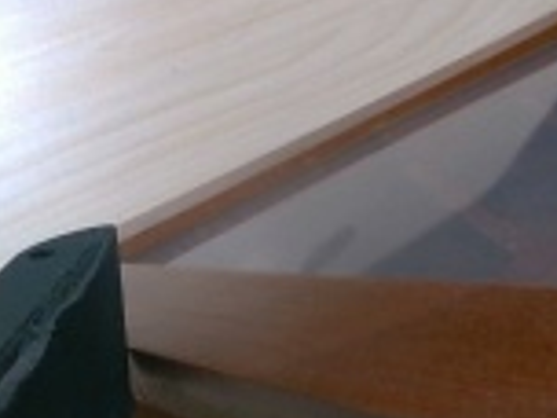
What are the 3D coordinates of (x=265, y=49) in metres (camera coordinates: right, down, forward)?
(-0.005, -0.075, 0.376)

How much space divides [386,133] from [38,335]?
18.3cm

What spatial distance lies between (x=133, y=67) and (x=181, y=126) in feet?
0.15

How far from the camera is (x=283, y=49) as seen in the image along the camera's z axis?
1.240 feet

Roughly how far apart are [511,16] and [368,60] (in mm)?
104

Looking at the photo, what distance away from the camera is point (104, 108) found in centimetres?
33.1

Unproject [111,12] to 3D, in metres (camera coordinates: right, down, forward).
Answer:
(-0.079, -0.093, 0.386)

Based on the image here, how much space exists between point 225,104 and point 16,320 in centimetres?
26.8

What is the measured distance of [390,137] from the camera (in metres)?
0.25

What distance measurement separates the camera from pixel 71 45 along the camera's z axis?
362mm

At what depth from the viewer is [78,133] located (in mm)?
317

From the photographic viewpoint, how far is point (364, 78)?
368mm

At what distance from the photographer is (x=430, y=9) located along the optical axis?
0.42 metres

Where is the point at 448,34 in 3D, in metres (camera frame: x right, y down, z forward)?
(0.088, -0.089, 0.406)

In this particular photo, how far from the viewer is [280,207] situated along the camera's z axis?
0.21 meters

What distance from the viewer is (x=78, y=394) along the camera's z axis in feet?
0.28
